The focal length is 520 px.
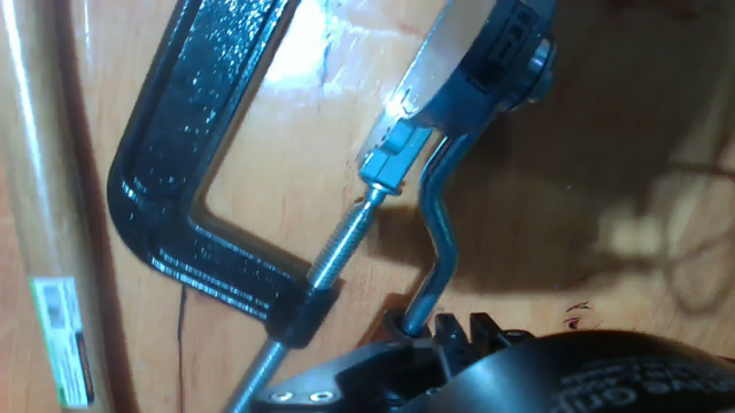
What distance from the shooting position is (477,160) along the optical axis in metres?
0.28

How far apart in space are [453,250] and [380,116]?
76 millimetres

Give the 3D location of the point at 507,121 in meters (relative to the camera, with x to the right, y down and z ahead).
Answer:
(0.069, -0.046, 0.273)

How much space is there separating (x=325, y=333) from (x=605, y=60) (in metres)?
0.21

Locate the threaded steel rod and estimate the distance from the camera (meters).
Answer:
(342,248), 0.267 meters

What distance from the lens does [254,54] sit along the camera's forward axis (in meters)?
0.25

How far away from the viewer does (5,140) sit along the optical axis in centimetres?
24.4

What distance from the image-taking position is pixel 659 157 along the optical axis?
0.28 metres

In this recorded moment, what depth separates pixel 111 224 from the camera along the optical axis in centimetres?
27.5

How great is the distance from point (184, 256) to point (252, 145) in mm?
67

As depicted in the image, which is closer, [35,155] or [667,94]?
[35,155]

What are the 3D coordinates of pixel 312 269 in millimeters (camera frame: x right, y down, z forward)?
(-33, 32, 277)

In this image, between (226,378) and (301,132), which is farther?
(226,378)

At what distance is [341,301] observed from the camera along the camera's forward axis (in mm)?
298

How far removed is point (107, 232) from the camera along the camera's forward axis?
277 mm

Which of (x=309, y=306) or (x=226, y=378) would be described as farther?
(x=226, y=378)

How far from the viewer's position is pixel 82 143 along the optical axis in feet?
0.86

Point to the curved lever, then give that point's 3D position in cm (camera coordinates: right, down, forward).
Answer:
(436,230), at (3.0, 1.0, 24.9)

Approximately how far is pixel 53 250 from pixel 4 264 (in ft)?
0.16
